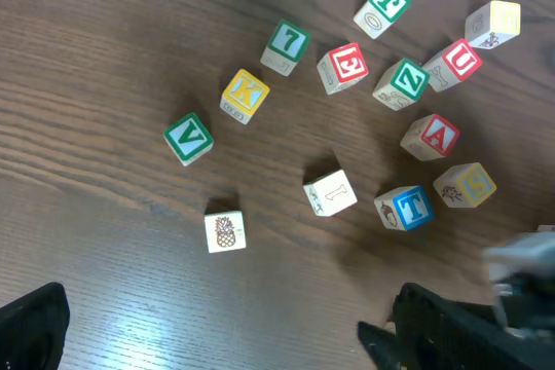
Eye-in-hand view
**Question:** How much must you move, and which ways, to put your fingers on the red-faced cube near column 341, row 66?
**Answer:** 0.098 metres right, 0.038 metres up and 0.232 metres forward

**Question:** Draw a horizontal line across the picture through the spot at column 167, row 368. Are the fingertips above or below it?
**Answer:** above

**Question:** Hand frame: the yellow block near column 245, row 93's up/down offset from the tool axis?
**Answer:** 0.019 metres up

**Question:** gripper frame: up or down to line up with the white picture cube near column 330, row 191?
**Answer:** down

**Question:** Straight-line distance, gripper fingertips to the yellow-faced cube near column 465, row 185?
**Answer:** 0.289 metres

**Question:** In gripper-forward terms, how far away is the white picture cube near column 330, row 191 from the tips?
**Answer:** 0.177 metres

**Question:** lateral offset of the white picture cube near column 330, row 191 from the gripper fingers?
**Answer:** 0.085 metres right

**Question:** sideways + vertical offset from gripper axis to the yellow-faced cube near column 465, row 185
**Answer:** 0.209 metres right and 0.056 metres down

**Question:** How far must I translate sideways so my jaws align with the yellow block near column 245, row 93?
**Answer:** 0.014 metres right

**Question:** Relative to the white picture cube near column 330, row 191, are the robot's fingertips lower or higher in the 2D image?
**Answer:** lower

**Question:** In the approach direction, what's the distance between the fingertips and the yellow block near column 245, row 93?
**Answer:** 0.210 metres

